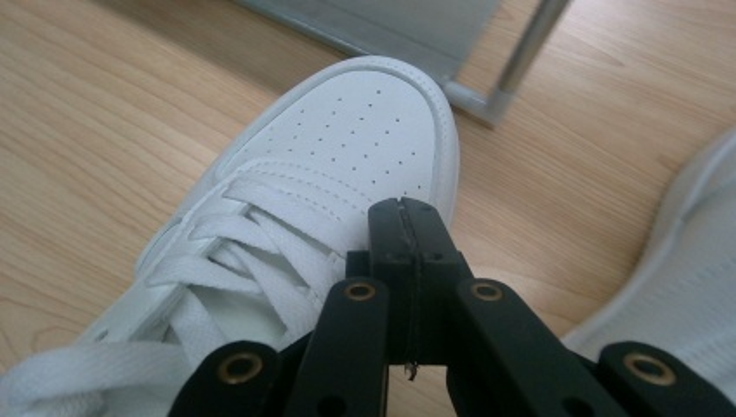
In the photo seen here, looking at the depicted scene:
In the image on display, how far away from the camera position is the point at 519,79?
17.5 centimetres

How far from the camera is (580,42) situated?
23.3 cm

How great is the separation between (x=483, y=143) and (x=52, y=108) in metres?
0.24

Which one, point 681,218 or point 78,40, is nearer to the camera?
point 681,218

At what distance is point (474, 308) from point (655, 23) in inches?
10.87

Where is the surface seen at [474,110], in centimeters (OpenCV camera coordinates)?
(5.8, -5.3, 20.5)

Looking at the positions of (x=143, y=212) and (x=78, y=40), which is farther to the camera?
(x=78, y=40)

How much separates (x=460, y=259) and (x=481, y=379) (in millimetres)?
29

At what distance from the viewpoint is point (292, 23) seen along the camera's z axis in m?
0.23

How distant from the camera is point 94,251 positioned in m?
0.18

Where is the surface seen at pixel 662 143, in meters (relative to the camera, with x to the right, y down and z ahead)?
(0.165, -0.036, 0.209)

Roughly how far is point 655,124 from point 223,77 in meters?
0.25

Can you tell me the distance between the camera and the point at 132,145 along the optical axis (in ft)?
0.65

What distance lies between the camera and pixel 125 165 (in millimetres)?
194

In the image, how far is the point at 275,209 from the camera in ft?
0.42

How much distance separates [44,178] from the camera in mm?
191

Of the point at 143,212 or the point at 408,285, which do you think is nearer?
the point at 408,285

